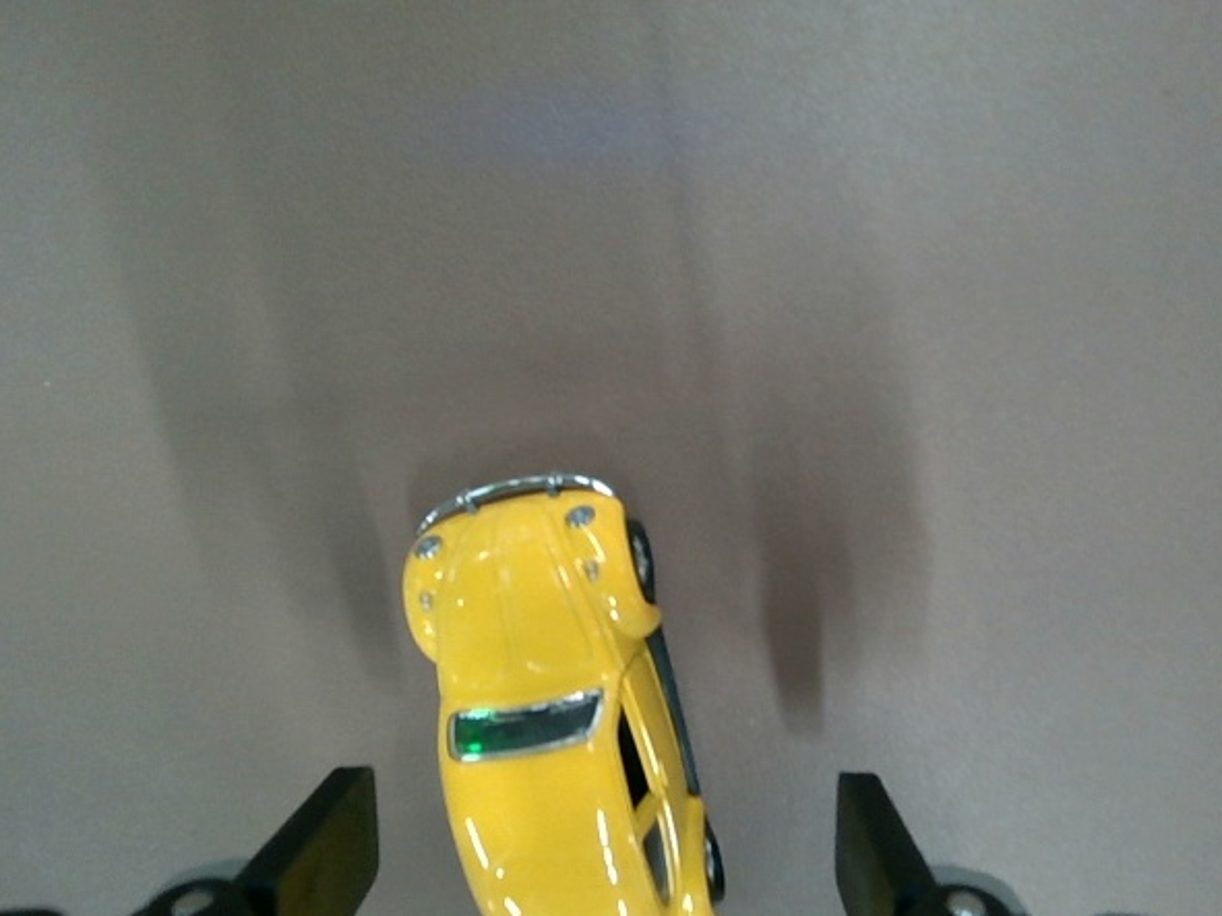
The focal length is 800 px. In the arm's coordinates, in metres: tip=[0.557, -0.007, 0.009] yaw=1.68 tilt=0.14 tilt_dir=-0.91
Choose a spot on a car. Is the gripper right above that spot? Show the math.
Car: pixel (575, 811)
Going straight down, the gripper lands at: (614, 790)
Gap right in the picture ≈ -0.002 m
Gap up in the picture ≈ 0.012 m, after correcting for the viewing angle (in raw pixels, the point is below the landing spot)
Picture right, in the arm's axes = (cos(yaw), sin(yaw)) = (cos(1.68), sin(1.68)) = (-0.109, 0.994)
Picture up, in the arm's axes = (-sin(yaw), cos(yaw)) = (-0.994, -0.109)
Move = gap right · picture right + gap up · picture up = -0.002 · (-0.109, 0.994) + 0.012 · (-0.994, -0.109) = (-0.012, -0.003) m
Goal = tip + move = (0.557, -0.007) + (-0.012, -0.003) = (0.545, -0.010) m
Length of the move = √((-0.012)² + (-0.003)²) = 0.012 m
Lined up (within 0.02 m)? 0.012 < 0.02, so yes
